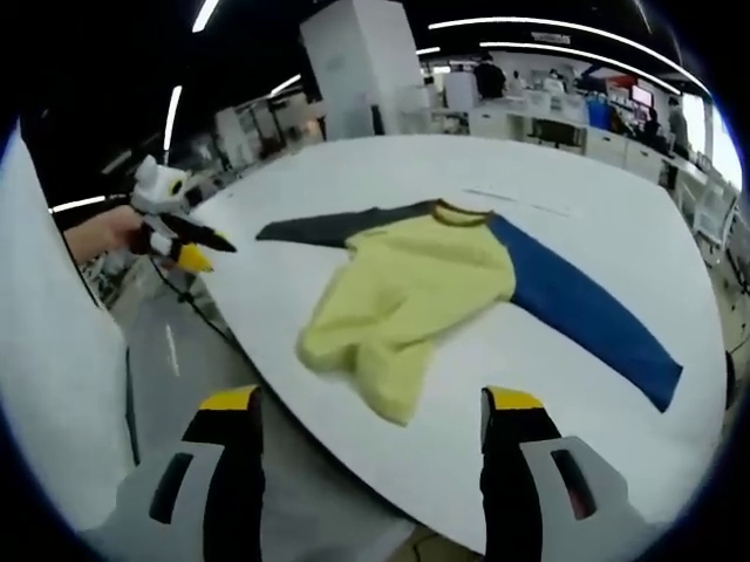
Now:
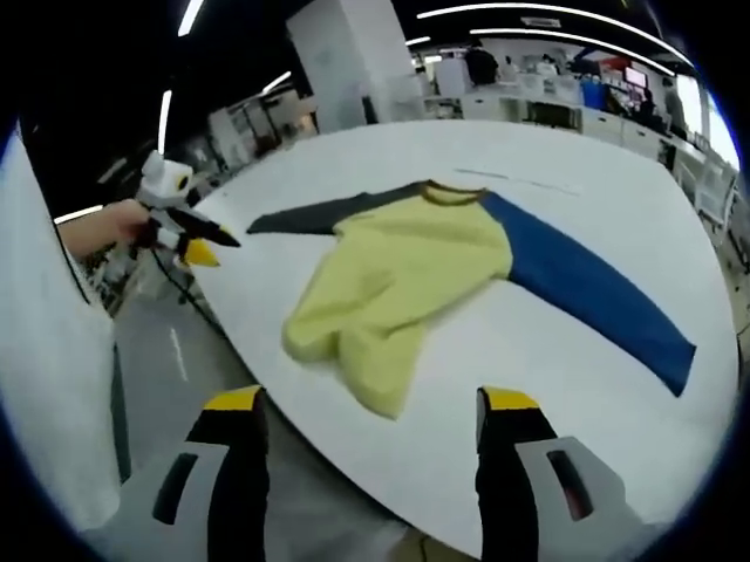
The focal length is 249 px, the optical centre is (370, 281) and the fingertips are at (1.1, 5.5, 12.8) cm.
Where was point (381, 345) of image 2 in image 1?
[394, 359]
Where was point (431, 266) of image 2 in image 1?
[441, 286]
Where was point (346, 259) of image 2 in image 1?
[361, 274]
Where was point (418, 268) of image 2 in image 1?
[429, 287]
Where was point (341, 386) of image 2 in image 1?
[355, 395]
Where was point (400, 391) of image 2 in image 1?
[409, 401]
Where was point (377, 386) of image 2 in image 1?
[390, 396]
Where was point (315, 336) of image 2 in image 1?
[331, 347]
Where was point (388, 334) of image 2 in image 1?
[400, 349]
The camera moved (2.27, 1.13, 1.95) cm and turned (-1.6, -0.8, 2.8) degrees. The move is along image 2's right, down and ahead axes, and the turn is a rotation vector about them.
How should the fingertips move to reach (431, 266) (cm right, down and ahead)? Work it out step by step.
Same point in image 1: (441, 286)
Lens distortion: small
Without the rotation = (441, 286) rotated by (1.6, 0.8, -2.8) degrees = (445, 275)
Parallax in x = 445 − 431 = 14 px
Pixels from centre = 445 − 370 = 75 px
Depth = (focal length × move right − pixels from centre × move ahead) / parallax = (249 × 2.27 − 75 × 1.95) / 14 = (565.23 − 146.25) / 14 = 418.98 / 14 = 29.9 cm
Right of the camera ≈ 7.5 cm
Down from the camera ≈ -1.9 cm
From the fingertips = (right, down, depth) − fingertips = (7.5, -1.9, 29.9) − (1.1, 5.5, 12.8) = (6.4, -7.4, 17.1) cm
Would closing now pinch that exact spot? no
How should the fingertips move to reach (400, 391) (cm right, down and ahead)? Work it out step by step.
Same point in image 1: (409, 401)
Lens distortion: too large to triangulate
Depth by eye ≈ 21.6 cm
Right of the camera ≈ 2.8 cm
Down from the camera ≈ 10.3 cm
From the fingertips = (right, down, depth) − fingertips = (2.8, 10.3, 21.6) − (1.1, 5.5, 12.8) = (1.7, 4.8, 8.8) cm
Would closing now pinch that exact spot? no
